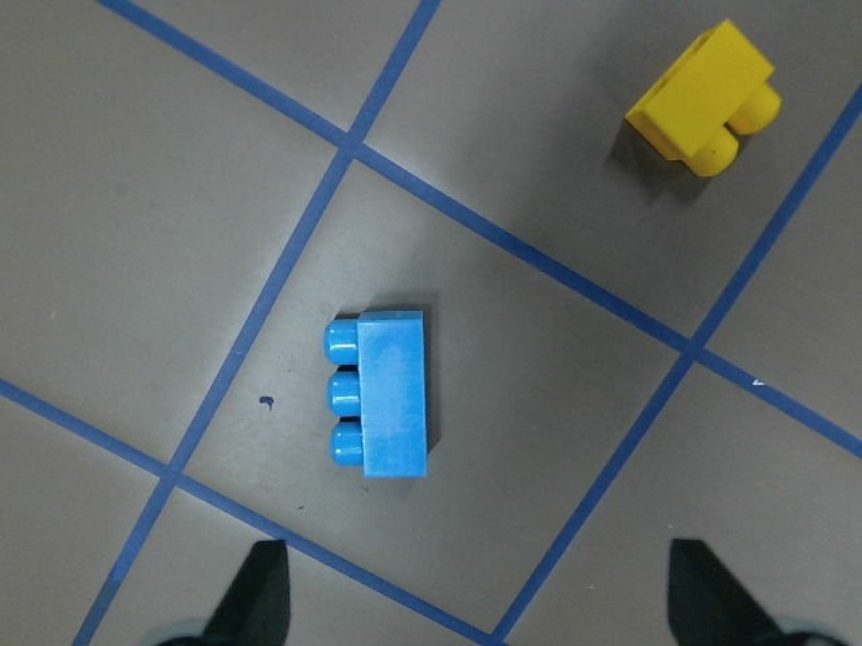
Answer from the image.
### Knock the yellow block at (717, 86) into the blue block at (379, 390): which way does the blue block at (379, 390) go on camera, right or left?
left

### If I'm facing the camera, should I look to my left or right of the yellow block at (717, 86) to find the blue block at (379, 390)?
right

